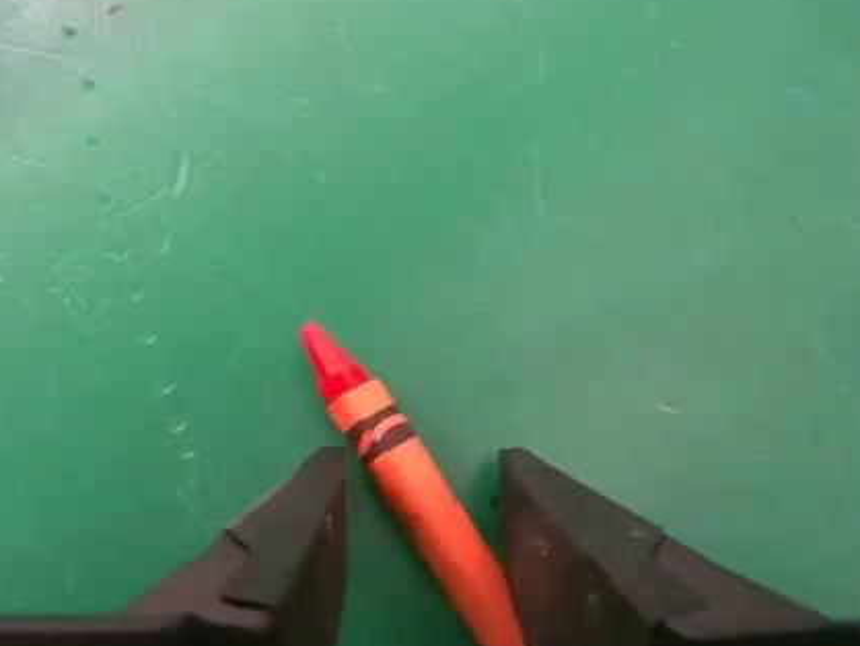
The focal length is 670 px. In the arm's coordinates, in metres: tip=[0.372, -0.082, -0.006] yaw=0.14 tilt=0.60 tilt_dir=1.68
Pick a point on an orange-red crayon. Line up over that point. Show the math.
Orange-red crayon: at (408, 480)
Going straight down, the gripper lands at: (425, 478)
Error right in the picture ~ -0.003 m
Error up in the picture ~ -0.001 m
Picture right, in the arm's axes = (cos(yaw), sin(yaw)) = (cos(0.14), sin(0.14)) = (0.990, 0.140)
Picture up, in the arm's axes = (-sin(yaw), cos(yaw)) = (-0.140, 0.990)
Move = error right * picture right + error up * picture up = -0.003 * (0.990, 0.140) + (-0.001) * (-0.140, 0.990) = (-0.003, -0.001) m
Goal = tip + move = (0.372, -0.082) + (-0.003, -0.001) = (0.369, -0.083) m
Distance to move = sqrt((-0.003)**2 + (-0.001)**2) = 0.003 m
Already lined up (within 0.02 m)? 0.003 < 0.02, so yes
